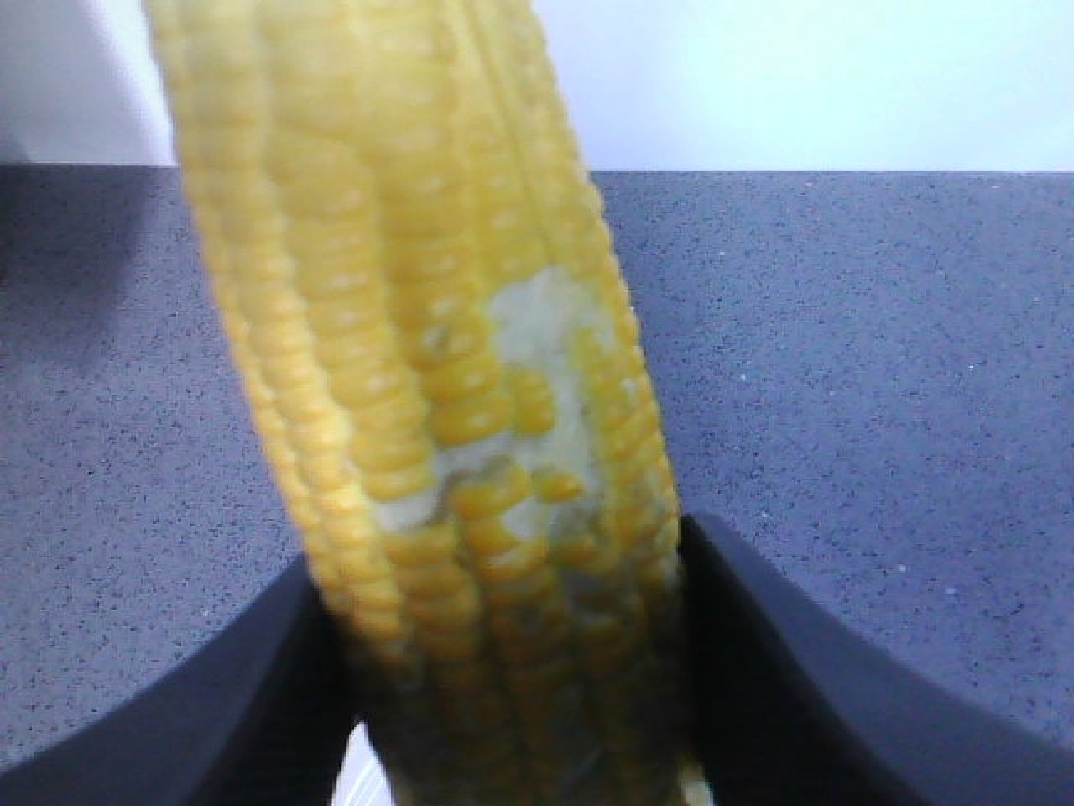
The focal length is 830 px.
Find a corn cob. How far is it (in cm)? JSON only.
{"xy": [430, 326], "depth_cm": 8.4}
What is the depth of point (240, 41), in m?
0.07
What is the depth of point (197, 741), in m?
0.07
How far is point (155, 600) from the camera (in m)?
0.45
